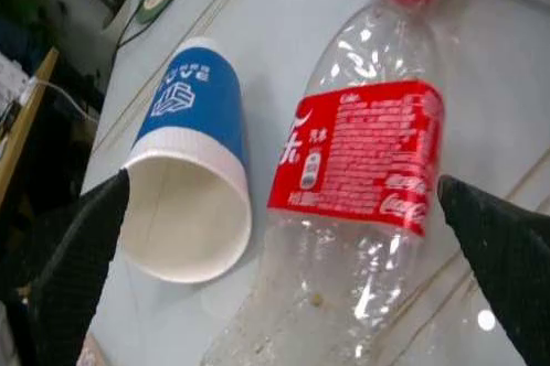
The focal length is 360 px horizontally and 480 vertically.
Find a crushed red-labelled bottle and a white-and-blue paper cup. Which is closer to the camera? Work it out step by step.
Crushed red-labelled bottle: at (360, 155), depth ≈ 14.1 cm
White-and-blue paper cup: at (186, 230), depth ≈ 23.8 cm
Compare the depths: 14.1 < 23.8
Closer: crushed red-labelled bottle
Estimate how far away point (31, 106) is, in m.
1.32
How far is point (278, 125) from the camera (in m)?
0.25
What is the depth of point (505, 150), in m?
0.14
